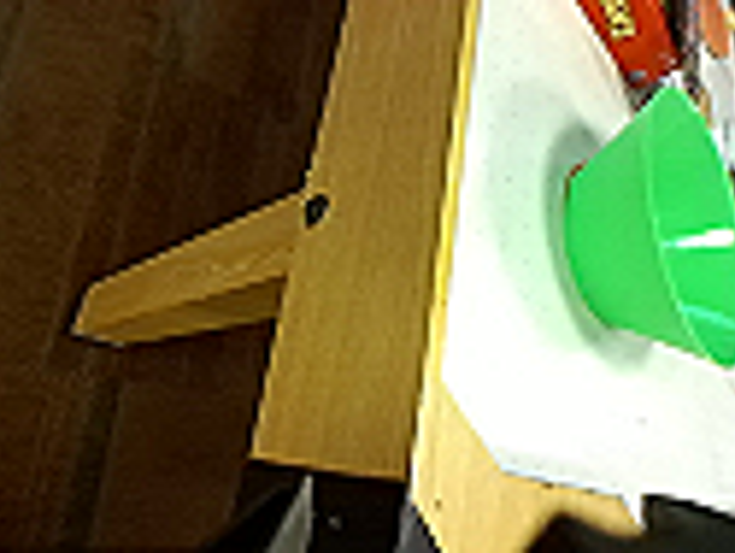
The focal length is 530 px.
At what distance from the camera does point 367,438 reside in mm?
261

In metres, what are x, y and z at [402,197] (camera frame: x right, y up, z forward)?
(0.020, 0.046, 0.307)

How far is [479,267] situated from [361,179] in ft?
0.31

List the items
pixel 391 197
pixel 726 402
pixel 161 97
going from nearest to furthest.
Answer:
pixel 391 197 < pixel 726 402 < pixel 161 97

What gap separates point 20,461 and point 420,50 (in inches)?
32.72

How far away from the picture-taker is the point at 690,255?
18.07 inches

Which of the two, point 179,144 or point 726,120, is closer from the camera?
point 726,120

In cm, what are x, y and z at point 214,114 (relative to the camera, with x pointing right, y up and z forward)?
(-31.5, 33.4, 111.7)

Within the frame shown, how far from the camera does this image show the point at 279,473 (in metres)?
0.30

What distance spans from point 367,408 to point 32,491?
0.78 meters

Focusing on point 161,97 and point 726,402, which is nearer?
point 726,402

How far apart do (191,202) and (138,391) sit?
1.193 feet

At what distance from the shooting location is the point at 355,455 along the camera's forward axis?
263 millimetres

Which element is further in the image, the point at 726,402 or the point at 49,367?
the point at 49,367

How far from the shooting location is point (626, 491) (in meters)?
0.39

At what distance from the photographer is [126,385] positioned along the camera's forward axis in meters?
0.92

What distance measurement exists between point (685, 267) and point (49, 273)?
889 mm

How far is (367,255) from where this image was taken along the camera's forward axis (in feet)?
1.03

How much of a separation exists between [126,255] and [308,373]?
2.467 feet

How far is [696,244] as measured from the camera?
0.46 metres

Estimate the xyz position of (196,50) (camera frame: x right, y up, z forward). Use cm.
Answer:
(-35.1, 46.8, 111.6)

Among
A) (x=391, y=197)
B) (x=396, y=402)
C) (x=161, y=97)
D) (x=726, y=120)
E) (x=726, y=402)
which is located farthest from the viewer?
(x=161, y=97)

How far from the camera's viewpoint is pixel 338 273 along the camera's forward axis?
1.083 ft
